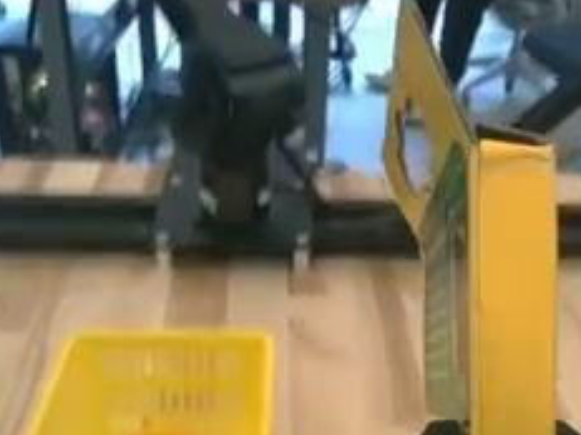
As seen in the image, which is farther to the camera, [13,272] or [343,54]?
[343,54]

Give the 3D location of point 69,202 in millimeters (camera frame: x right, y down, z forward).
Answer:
(-181, -10, 730)

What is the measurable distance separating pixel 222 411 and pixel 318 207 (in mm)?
258

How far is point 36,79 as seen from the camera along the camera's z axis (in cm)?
257.9

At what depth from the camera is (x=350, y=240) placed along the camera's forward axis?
2.229 ft

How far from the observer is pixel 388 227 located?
680mm

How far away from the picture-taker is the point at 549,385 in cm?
8.1

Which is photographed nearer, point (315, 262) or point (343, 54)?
point (315, 262)

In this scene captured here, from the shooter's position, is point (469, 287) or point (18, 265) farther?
point (18, 265)

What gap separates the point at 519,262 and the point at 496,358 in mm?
10

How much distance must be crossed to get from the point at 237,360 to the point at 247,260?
204 mm

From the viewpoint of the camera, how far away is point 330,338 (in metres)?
0.575

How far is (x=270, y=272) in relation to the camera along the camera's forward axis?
66.0cm

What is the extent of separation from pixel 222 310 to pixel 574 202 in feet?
1.191

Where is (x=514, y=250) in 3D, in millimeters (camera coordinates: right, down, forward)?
(24, 3, 84)

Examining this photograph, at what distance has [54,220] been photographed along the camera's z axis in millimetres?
704

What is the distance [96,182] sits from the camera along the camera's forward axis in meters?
0.800
